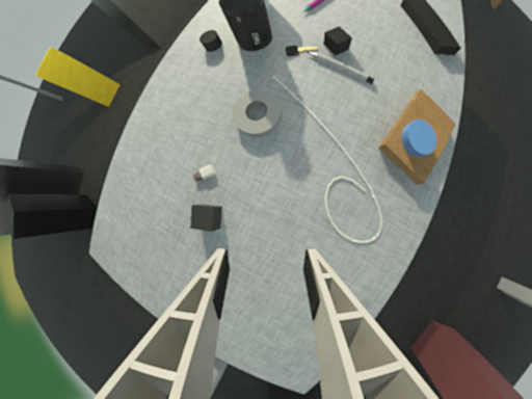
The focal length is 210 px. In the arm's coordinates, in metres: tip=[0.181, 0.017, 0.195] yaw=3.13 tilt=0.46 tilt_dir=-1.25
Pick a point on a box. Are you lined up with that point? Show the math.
Box: pixel (395, 142)
Going straight down, the gripper lands at: (289, 219)
Error right in the picture ~ 0.150 m
Error up in the picture ~ 0.105 m
Picture right, in the arm's axes = (cos(yaw), sin(yaw)) = (cos(3.13), sin(3.13)) = (-1.000, 0.012)
Picture up, in the arm's axes = (-sin(yaw), cos(yaw)) = (-0.012, -1.000)
Move = error right * picture right + error up * picture up = 0.150 * (-1.000, 0.012) + 0.105 * (-0.012, -1.000) = (-0.151, -0.103) m
New position = tip + move = (0.181, 0.017) + (-0.151, -0.103) = (0.030, -0.086) m
Distance to move = sqrt((-0.151)**2 + (-0.103)**2) = 0.183 m
Lined up (within 0.02 m)? 0.183 >= 0.02, so no
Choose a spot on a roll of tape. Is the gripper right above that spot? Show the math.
Roll of tape: pixel (251, 103)
Going straight down, the gripper lands at: (289, 219)
Error right in the picture ~ -0.050 m
Error up in the picture ~ 0.167 m
Picture right, in the arm's axes = (cos(yaw), sin(yaw)) = (cos(3.13), sin(3.13)) = (-1.000, 0.012)
Picture up, in the arm's axes = (-sin(yaw), cos(yaw)) = (-0.012, -1.000)
Move = error right * picture right + error up * picture up = -0.050 * (-1.000, 0.012) + 0.167 * (-0.012, -1.000) = (0.048, -0.168) m
New position = tip + move = (0.181, 0.017) + (0.048, -0.168) = (0.229, -0.151) m
Distance to move = sqrt(0.048**2 + (-0.168)**2) = 0.175 m
Lined up (within 0.02 m)? 0.175 >= 0.02, so no
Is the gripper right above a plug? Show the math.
Plug: pixel (204, 173)
Going straight down, the gripper lands at: (289, 219)
Error right in the picture ~ -0.122 m
Error up in the picture ~ 0.068 m
Picture right, in the arm's axes = (cos(yaw), sin(yaw)) = (cos(3.13), sin(3.13)) = (-1.000, 0.012)
Picture up, in the arm's axes = (-sin(yaw), cos(yaw)) = (-0.012, -1.000)
Move = error right * picture right + error up * picture up = -0.122 * (-1.000, 0.012) + 0.068 * (-0.012, -1.000) = (0.121, -0.069) m
New position = tip + move = (0.181, 0.017) + (0.121, -0.069) = (0.302, -0.052) m
Distance to move = sqrt(0.121**2 + (-0.069)**2) = 0.139 m
Lined up (within 0.02 m)? 0.139 >= 0.02, so no
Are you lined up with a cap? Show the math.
Cap: pixel (419, 138)
Going straight down, the gripper lands at: (289, 219)
Error right in the picture ~ 0.178 m
Error up in the picture ~ 0.107 m
Picture right, in the arm's axes = (cos(yaw), sin(yaw)) = (cos(3.13), sin(3.13)) = (-1.000, 0.012)
Picture up, in the arm's axes = (-sin(yaw), cos(yaw)) = (-0.012, -1.000)
Move = error right * picture right + error up * picture up = 0.178 * (-1.000, 0.012) + 0.107 * (-0.012, -1.000) = (-0.179, -0.105) m
New position = tip + move = (0.181, 0.017) + (-0.179, -0.105) = (0.002, -0.088) m
Distance to move = sqrt((-0.179)**2 + (-0.105)**2) = 0.208 m
Lined up (within 0.02 m)? 0.208 >= 0.02, so no
